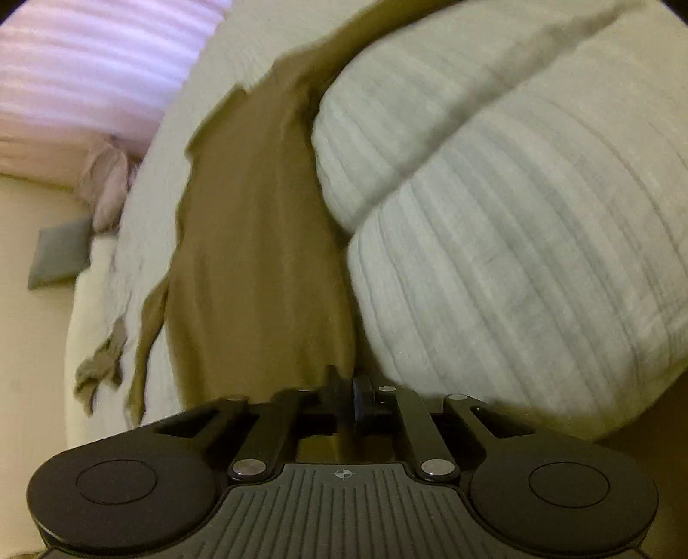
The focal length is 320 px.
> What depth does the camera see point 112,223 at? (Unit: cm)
149.7
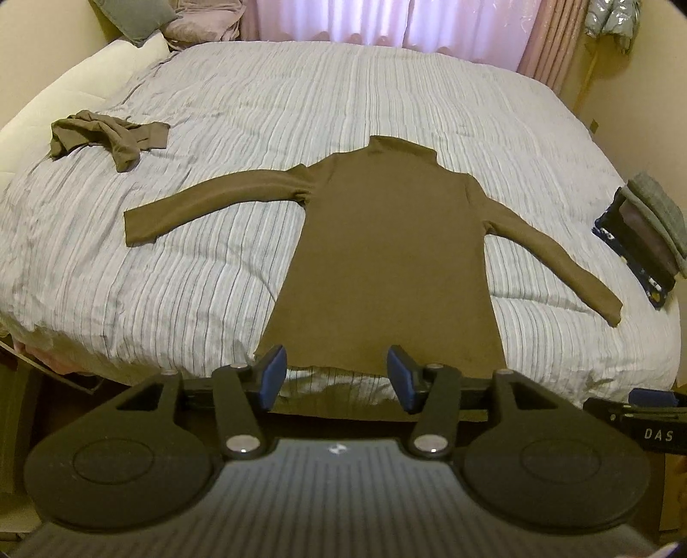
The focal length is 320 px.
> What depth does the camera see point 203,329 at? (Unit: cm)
43.9
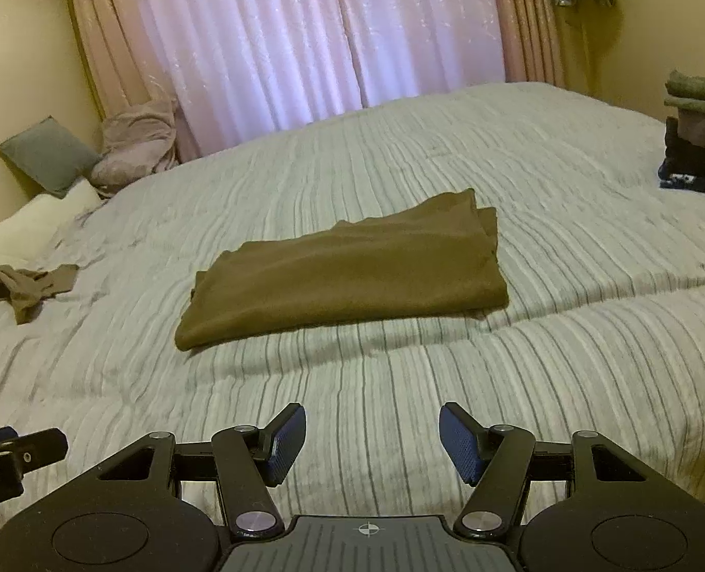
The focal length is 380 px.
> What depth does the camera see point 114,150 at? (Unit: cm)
149.8
